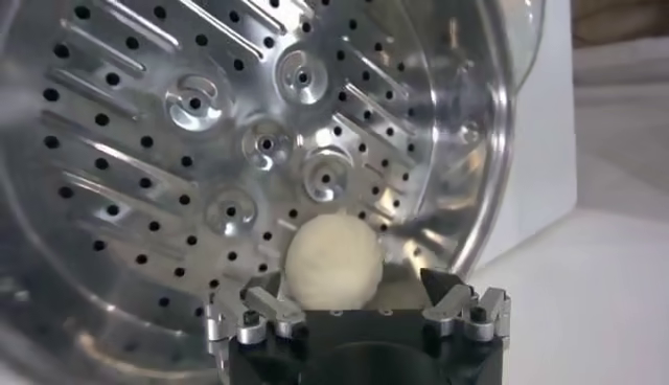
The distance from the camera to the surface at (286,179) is 0.247 m.
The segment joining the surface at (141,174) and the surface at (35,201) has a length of 0.054 m.
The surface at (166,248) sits 0.224 m from the camera.
